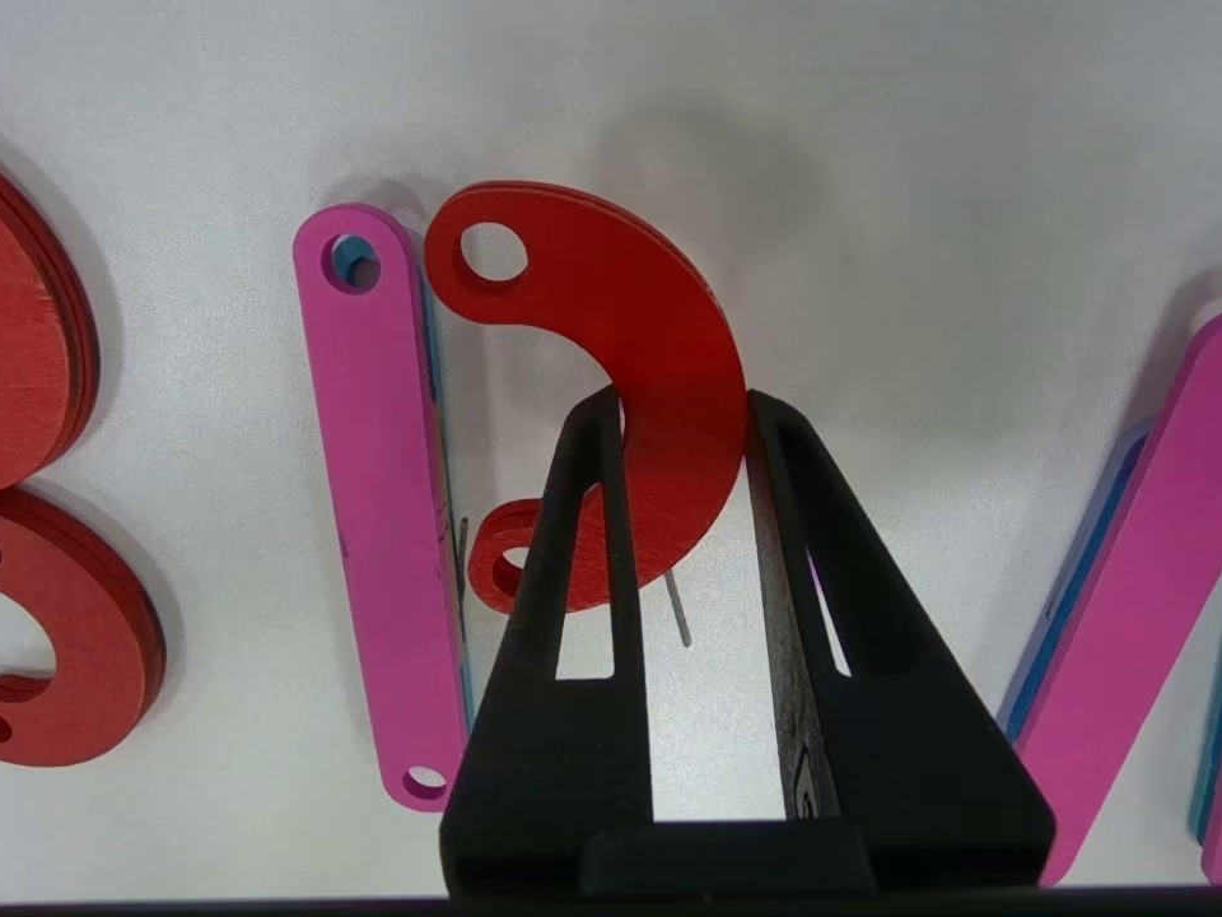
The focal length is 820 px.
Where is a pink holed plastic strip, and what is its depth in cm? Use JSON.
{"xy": [365, 335], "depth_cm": 13.8}
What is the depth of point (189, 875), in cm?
21.4
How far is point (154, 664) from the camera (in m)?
0.18
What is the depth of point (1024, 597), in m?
0.16
